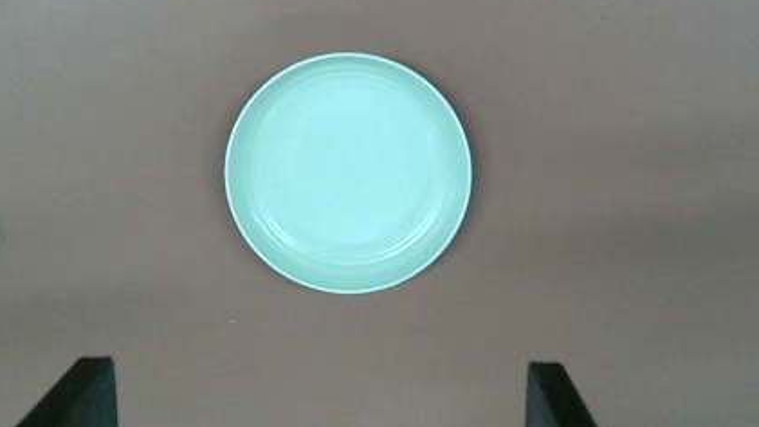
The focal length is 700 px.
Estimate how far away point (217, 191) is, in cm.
59.4
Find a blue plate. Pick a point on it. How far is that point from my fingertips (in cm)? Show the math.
Where the fingertips would meet: at (328, 377), depth ≈ 16.4 cm
Blue plate: at (347, 155), depth ≈ 58.0 cm
Forward = object depth − fingertip depth = 58.0 − 16.4 = 41.6 cm
Right of the fingertips ≈ -1.2 cm
Down from the fingertips ≈ -3.3 cm
Distance = √(forward² + right² + down²) = √(41.6² + (-1.2)² + (-3.3)²) = 41.7 cm
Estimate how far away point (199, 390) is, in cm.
62.4
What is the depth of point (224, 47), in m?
0.574
